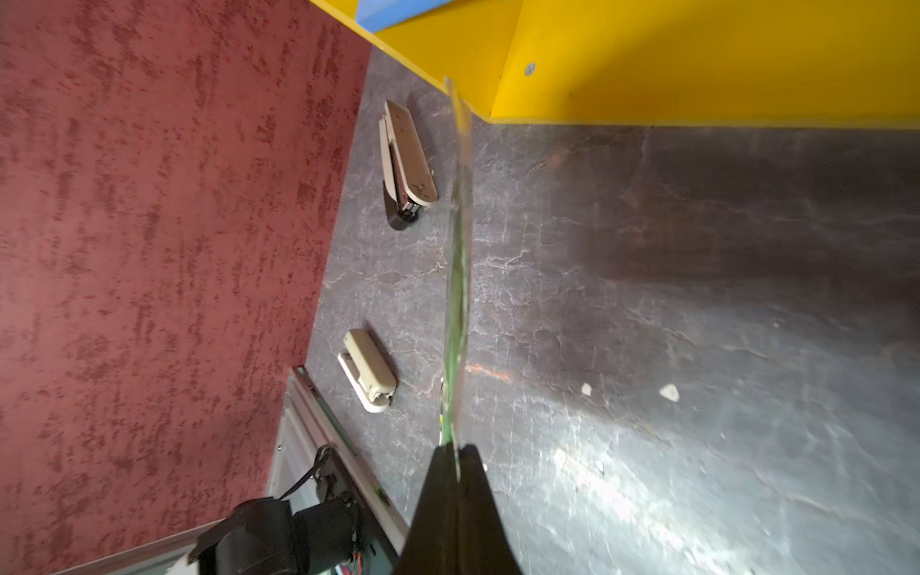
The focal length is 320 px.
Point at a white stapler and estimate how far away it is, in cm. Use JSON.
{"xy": [410, 192], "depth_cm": 32.8}
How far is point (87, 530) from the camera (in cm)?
48.2
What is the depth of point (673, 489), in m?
0.177
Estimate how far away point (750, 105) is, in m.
0.165
